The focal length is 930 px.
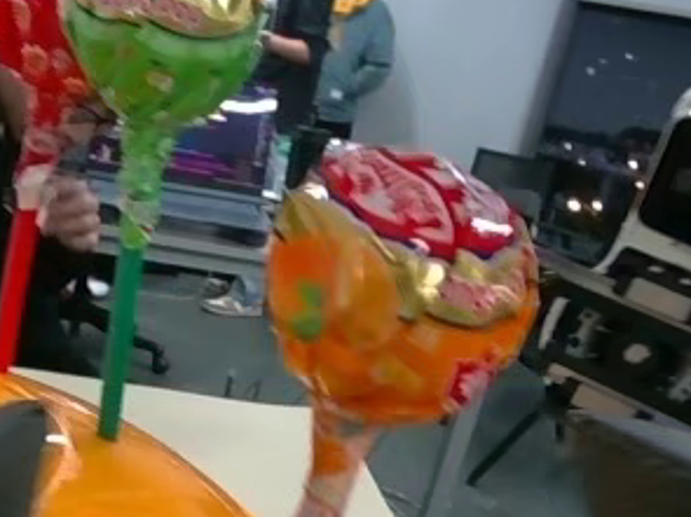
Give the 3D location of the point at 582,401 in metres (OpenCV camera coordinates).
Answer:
(0.076, 0.047, 0.305)

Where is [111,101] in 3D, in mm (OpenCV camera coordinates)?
(-36, -24, 143)

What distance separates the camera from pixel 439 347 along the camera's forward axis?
115 mm

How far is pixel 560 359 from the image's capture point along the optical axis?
0.305m

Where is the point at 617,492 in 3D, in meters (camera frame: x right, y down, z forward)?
(0.029, 0.025, 0.100)

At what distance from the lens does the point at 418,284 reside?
114 mm

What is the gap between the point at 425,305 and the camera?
114 millimetres

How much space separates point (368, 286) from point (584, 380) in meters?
0.206

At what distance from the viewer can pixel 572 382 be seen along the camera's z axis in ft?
1.007

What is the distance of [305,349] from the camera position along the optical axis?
0.394 ft

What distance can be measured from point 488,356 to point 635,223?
0.202 m

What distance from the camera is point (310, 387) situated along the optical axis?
0.403 feet

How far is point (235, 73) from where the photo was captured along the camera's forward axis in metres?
0.145

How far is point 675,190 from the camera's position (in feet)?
0.974
